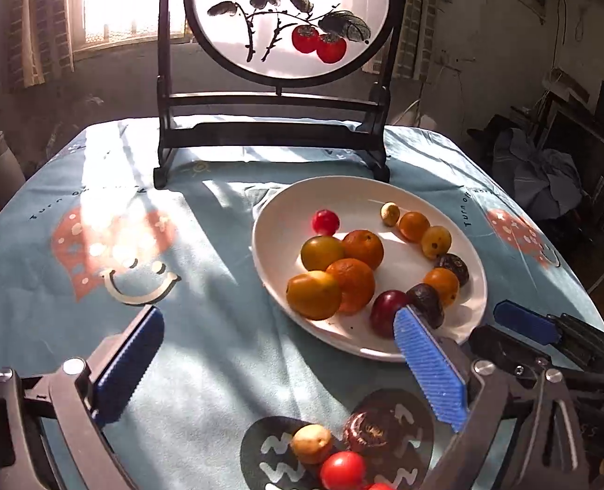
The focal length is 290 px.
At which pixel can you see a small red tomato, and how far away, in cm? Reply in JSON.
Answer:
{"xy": [326, 221], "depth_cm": 30.9}

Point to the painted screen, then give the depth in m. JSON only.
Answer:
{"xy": [291, 4], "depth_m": 0.289}

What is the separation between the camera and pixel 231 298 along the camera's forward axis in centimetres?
24.9

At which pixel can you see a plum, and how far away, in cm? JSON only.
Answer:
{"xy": [388, 311], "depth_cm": 22.0}

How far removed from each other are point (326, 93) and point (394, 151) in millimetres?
554

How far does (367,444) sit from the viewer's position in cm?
15.5

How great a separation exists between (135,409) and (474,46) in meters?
1.536

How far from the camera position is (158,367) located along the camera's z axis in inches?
7.39

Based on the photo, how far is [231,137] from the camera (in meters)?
0.410

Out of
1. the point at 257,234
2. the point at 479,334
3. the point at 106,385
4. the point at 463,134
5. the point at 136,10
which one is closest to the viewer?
the point at 106,385

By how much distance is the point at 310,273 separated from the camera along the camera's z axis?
0.684 feet

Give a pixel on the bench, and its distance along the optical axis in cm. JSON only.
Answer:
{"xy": [208, 349], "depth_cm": 20.9}

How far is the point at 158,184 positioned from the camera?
354 mm

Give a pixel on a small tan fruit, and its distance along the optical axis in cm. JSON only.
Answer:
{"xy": [312, 444], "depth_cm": 15.2}

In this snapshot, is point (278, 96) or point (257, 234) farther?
point (278, 96)

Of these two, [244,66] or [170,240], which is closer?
[170,240]

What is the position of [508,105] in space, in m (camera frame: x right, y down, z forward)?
(1.074, -0.677, 1.049)

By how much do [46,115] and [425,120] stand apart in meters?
1.591

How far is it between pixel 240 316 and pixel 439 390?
0.619 ft

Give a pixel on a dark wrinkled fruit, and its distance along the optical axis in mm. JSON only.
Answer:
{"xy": [366, 431], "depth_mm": 164}

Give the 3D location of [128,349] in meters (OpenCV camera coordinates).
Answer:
(-0.056, 0.035, 0.077)

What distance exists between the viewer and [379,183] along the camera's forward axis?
1.224 ft

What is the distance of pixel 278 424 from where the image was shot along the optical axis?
0.176m
